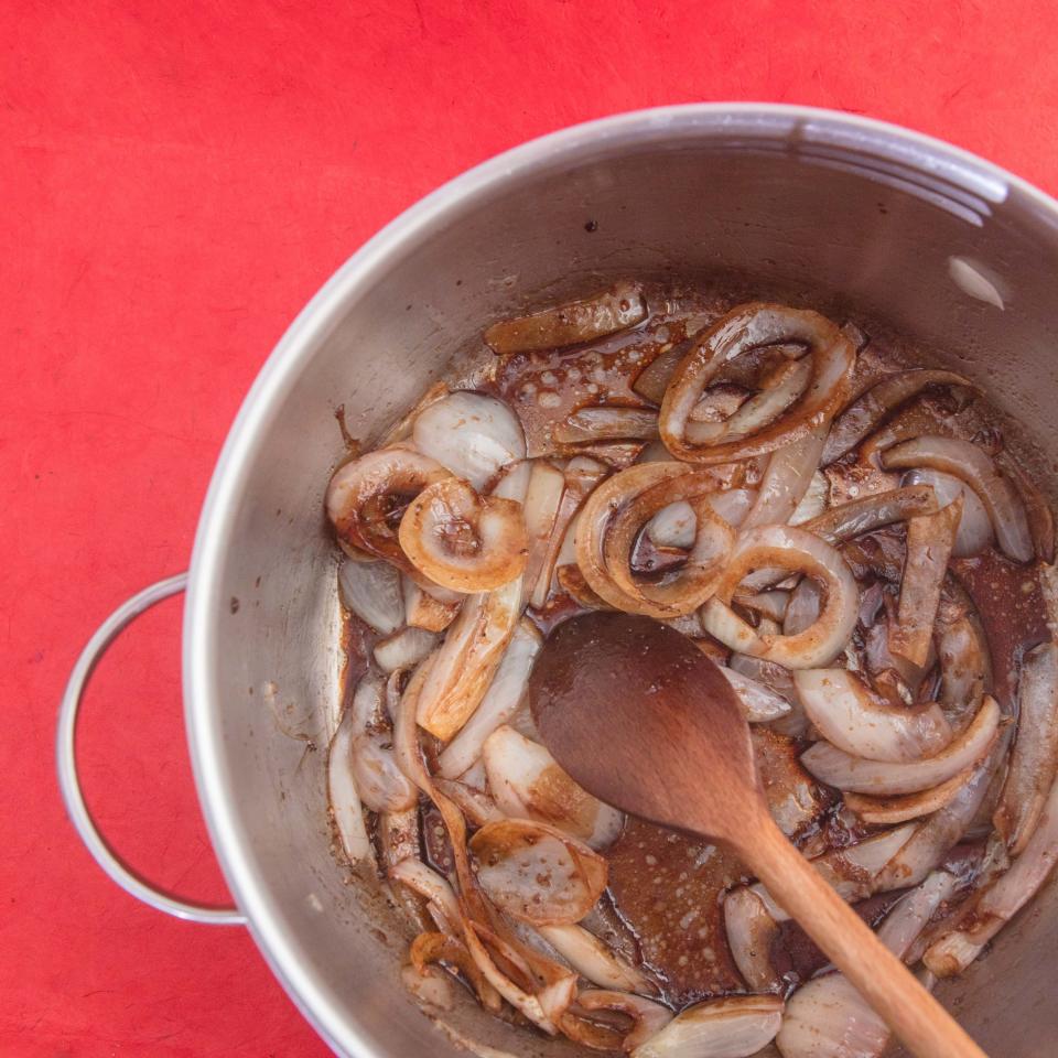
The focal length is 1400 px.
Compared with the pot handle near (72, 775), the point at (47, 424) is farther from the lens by 6.9 cm.
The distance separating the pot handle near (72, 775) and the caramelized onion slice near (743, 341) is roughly 21.8 cm.
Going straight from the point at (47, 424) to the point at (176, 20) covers 12.7 cm.
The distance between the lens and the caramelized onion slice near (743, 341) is 40.3 cm.
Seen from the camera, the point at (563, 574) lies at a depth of 39.9 cm.
